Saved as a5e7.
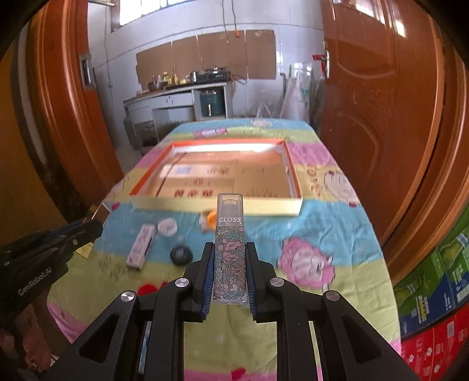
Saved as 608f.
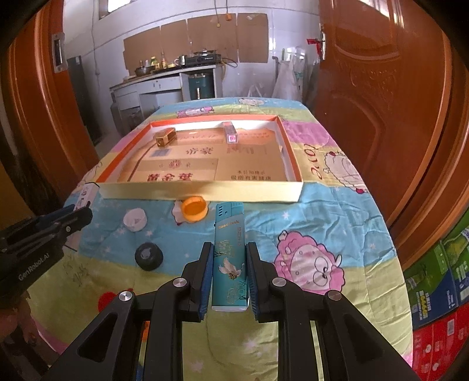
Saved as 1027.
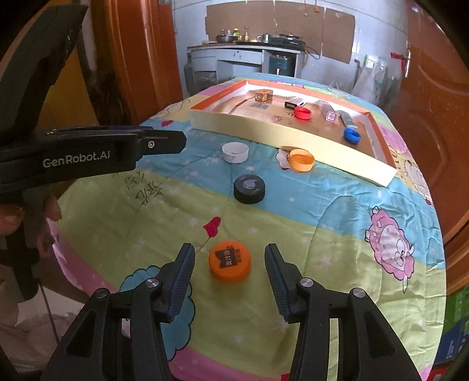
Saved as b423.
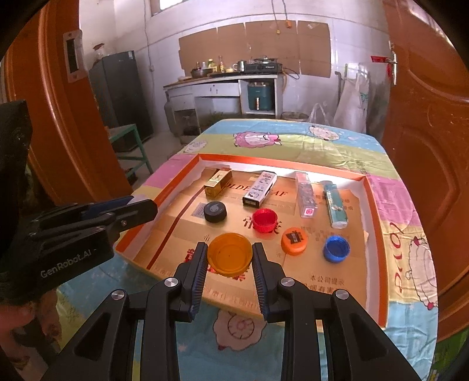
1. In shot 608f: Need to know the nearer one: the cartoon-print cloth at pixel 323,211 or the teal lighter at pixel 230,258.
the teal lighter
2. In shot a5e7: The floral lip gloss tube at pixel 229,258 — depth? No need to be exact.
Close to 11 cm.
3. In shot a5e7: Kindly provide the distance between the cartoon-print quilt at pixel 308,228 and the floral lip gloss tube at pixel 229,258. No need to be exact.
About 19 cm apart.
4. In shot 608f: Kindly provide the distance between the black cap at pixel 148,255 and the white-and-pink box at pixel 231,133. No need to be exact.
About 25 cm.
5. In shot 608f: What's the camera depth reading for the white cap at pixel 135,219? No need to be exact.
Looks like 20 cm.
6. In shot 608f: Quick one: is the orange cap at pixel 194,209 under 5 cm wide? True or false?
true
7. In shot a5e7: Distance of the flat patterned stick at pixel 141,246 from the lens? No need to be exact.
Maybe 24 cm.
